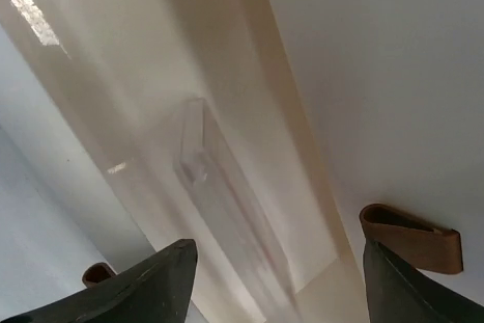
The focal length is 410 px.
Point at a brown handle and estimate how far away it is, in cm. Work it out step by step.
Location: (430, 247)
Edges: (361, 221), (461, 258)
Size in pixels = sqrt((461 - 361)^2 + (258 - 221)^2) = 107 px
Physical size ≈ 3.6 cm
Distance from the camera = focal length * physical size / size in pixels = 410 * 3.6 / 107 = 13.8 cm
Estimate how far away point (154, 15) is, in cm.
17.0
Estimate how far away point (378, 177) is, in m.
0.141
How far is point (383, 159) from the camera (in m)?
0.133
